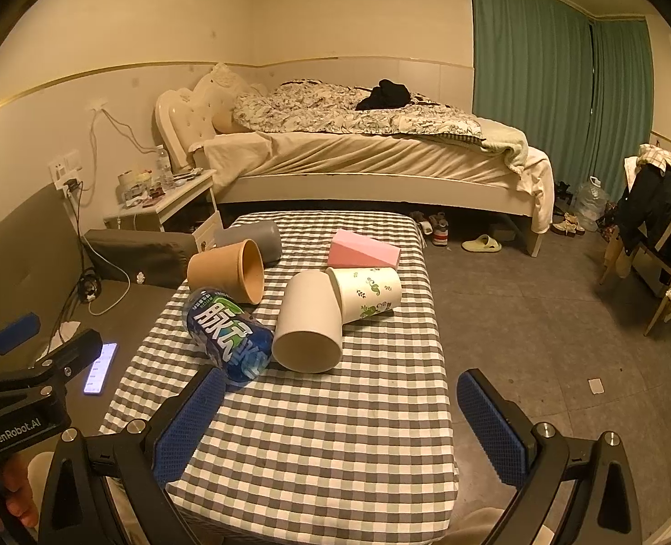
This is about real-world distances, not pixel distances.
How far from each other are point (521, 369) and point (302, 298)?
91.6 centimetres

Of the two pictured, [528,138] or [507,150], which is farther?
[528,138]

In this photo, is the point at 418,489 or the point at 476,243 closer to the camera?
the point at 418,489

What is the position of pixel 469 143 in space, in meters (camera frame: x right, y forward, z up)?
(0.613, 1.089, 0.608)

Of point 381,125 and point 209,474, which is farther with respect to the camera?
point 381,125

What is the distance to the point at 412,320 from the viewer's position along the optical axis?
0.344 meters

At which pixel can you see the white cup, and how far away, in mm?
[309,323], 259 mm

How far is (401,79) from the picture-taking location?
213.2 centimetres

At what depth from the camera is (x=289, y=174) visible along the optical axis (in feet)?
4.307

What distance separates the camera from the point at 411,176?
123.7cm

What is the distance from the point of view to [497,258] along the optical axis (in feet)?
4.413

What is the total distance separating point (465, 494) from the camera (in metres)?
0.501

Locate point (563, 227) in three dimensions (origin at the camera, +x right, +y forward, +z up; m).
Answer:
(1.705, 1.567, 0.365)

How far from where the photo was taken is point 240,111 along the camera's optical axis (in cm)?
143.2

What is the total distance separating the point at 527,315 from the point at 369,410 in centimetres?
109.4

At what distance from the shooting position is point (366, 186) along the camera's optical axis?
1296 millimetres

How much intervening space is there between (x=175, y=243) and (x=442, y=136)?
3.820 ft

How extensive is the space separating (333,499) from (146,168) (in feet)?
5.302
